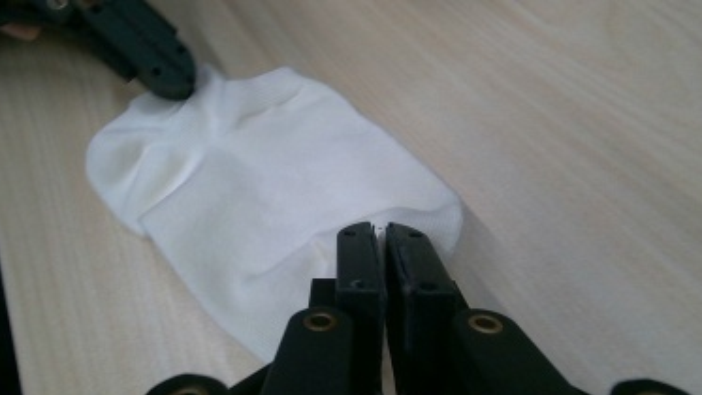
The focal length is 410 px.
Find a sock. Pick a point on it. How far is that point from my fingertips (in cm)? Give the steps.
Where the fingertips would meet: at (370, 249), depth ≈ 11.2 cm
Sock: at (260, 177), depth ≈ 13.8 cm
Forward = object depth - fingertip depth = 13.8 - 11.2 = 2.6 cm
Right of the fingertips ≈ -3.5 cm
Down from the fingertips ≈ -2.3 cm
Distance = sqrt(forward^2 + right^2 + down^2) = sqrt(2.6^2 + (-3.5)^2 + (-2.3)^2) = 4.9 cm
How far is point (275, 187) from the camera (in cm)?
13.3
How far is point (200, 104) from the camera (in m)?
0.166
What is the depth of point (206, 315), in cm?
12.9
